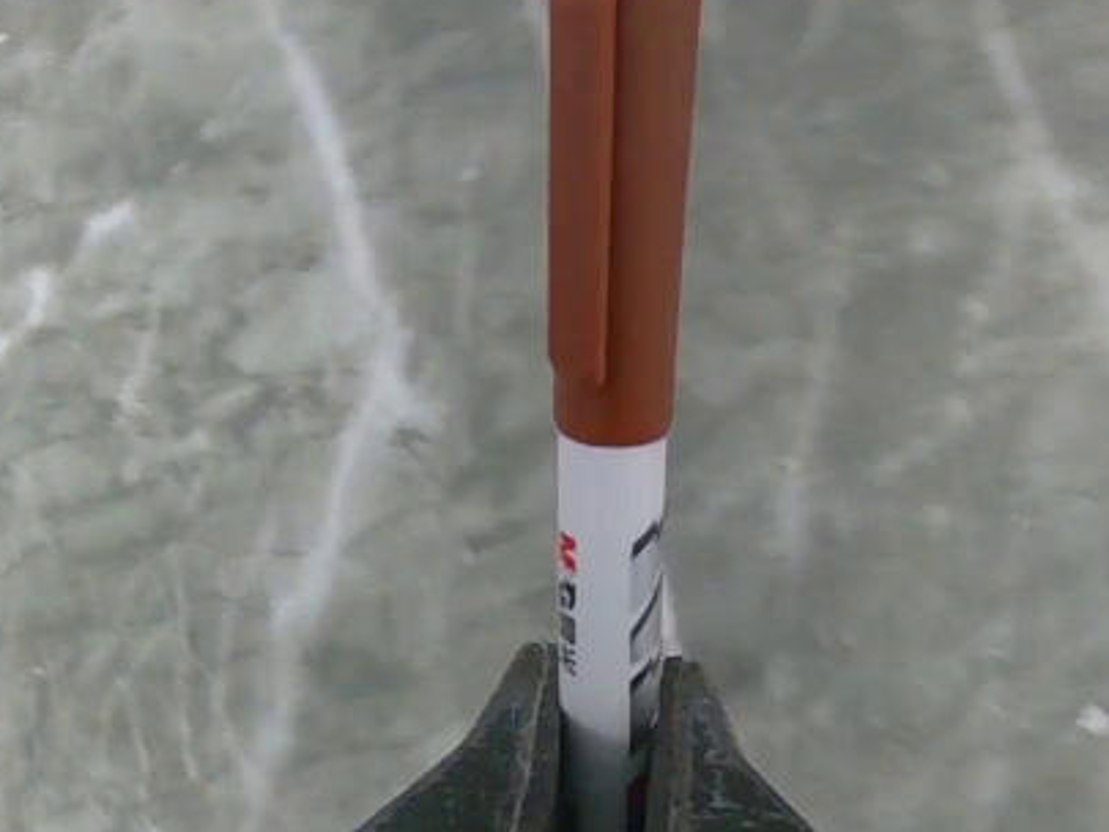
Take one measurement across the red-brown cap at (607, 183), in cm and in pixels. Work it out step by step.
True span ~ 1.1 cm
Endpoints: (551, 183), (686, 185)
Apparent span = sqrt((686 - 551)**2 + (185 - 183)**2) = 135 px
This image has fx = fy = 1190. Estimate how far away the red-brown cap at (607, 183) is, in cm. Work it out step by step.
Distance from the camera = focal length * true span / apparent span = 1190 * 1.1 / 135 = 9.7 cm
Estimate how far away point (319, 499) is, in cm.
17.8
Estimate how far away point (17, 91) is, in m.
0.167
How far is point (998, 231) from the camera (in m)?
0.194
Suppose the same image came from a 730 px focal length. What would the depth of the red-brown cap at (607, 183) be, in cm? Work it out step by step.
Distance from the camera = focal length * true span / apparent span = 730 * 1.1 / 135 = 5.9 cm
